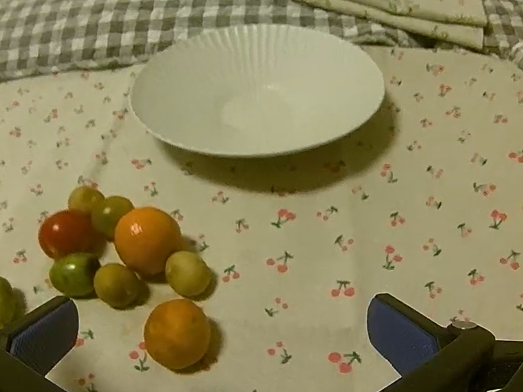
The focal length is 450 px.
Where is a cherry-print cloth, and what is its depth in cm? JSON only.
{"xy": [463, 203], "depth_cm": 28.6}
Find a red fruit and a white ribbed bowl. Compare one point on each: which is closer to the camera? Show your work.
Red fruit: at (65, 233), depth ≈ 27.7 cm
White ribbed bowl: at (241, 90), depth ≈ 41.3 cm
Comparison: 27.7 < 41.3
Closer to the camera: red fruit
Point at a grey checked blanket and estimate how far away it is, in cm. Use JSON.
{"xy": [102, 4], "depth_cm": 49.4}
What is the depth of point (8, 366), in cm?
7.2
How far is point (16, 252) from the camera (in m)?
0.30
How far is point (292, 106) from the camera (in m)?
0.39
